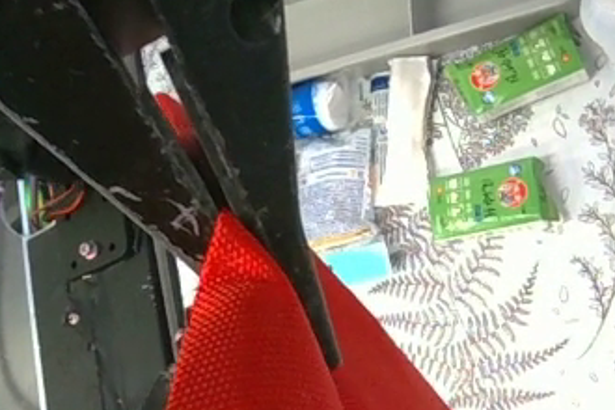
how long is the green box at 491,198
Looks like 5.9 cm.
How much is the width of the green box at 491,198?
About 3.2 cm, judging by the image.
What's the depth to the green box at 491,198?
The green box at 491,198 sits about 42.0 cm away.
